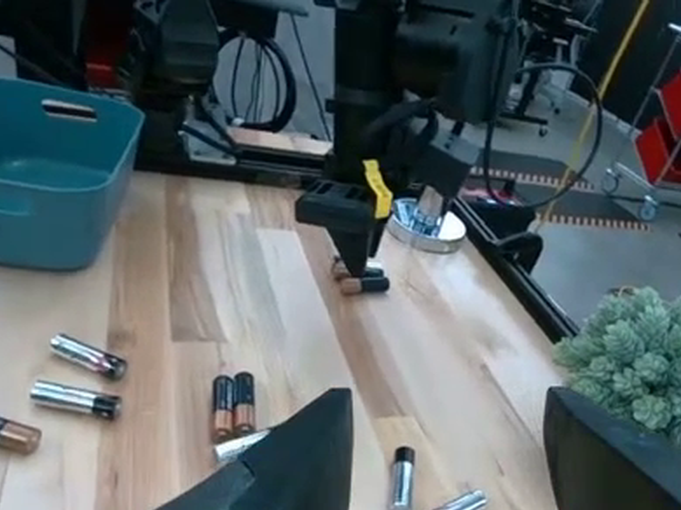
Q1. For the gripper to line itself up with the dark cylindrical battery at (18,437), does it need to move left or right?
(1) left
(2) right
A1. 1

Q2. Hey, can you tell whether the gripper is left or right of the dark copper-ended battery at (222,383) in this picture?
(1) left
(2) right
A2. 2

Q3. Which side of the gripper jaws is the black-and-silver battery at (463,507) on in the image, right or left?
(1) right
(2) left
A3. 1

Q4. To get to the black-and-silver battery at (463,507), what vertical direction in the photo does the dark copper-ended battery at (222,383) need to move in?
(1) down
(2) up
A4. 1

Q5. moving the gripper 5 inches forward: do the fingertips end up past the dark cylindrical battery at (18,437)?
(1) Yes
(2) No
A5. 2

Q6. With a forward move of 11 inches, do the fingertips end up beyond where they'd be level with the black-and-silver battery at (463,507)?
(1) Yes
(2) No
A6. 1

